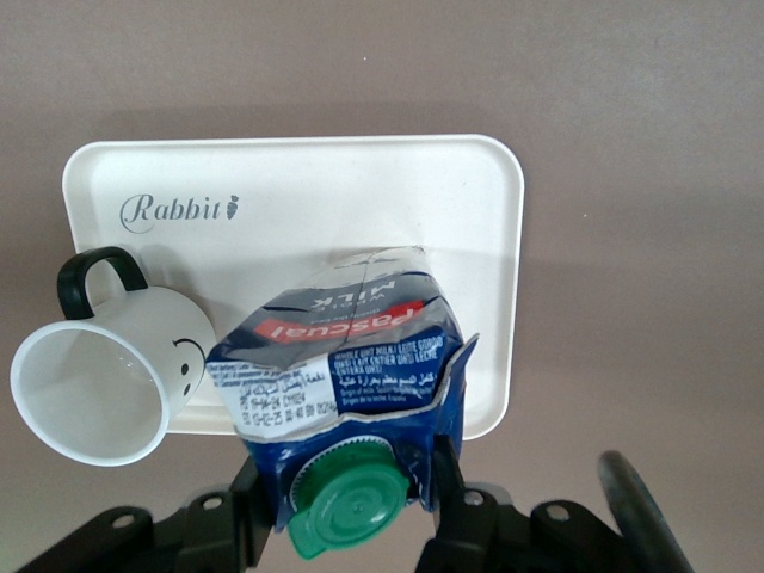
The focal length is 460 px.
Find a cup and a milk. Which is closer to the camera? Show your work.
Cup: at (108, 382), depth: about 31.5 cm
Milk: at (340, 382), depth: about 12.3 cm
Depths: 12.3 < 31.5
Closer: milk
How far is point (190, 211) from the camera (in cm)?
31.7
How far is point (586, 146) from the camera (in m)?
0.29
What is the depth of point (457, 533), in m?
0.10
